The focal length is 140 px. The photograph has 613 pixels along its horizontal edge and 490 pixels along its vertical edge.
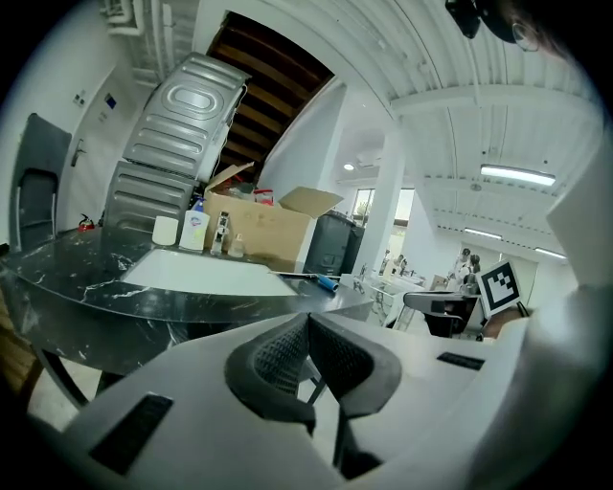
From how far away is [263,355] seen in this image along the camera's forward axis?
6.2 cm

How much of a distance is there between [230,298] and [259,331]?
25.6 centimetres

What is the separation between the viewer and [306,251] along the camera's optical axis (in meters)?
1.219

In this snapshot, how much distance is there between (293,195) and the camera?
1.225m

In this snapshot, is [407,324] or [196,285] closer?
[196,285]

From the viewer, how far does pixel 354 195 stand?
14.842 ft

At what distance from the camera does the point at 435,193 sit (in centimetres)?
275.9

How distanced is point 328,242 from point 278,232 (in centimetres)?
81.4

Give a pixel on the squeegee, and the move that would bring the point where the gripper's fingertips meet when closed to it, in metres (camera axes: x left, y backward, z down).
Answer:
(329, 284), offset (-0.075, -0.423, 0.099)

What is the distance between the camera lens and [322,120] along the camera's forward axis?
1.320m

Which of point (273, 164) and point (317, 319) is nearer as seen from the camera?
point (317, 319)

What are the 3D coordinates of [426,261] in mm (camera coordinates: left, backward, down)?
(-4662, -4695, 671)

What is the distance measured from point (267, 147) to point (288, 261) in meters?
1.965

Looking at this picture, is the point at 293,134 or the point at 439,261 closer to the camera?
the point at 293,134

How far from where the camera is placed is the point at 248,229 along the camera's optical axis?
675 mm

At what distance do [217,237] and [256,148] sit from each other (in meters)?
2.100

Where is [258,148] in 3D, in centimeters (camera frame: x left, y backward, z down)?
(76.6, -195.9, -150.2)

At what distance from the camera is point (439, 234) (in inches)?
188.95
